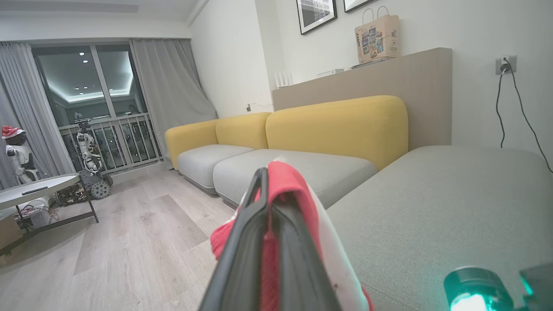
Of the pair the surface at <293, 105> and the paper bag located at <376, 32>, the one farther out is the surface at <293, 105>.
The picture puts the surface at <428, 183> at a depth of 2.4 feet.
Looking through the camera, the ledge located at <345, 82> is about 5.1 feet away.
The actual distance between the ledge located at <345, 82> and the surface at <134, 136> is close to 10.9 feet.
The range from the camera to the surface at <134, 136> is 11.0 feet.
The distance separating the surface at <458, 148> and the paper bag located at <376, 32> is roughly 3.4 feet.
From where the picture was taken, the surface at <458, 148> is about 3.3 feet away.
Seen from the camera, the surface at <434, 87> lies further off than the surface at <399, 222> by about 1.9 feet.
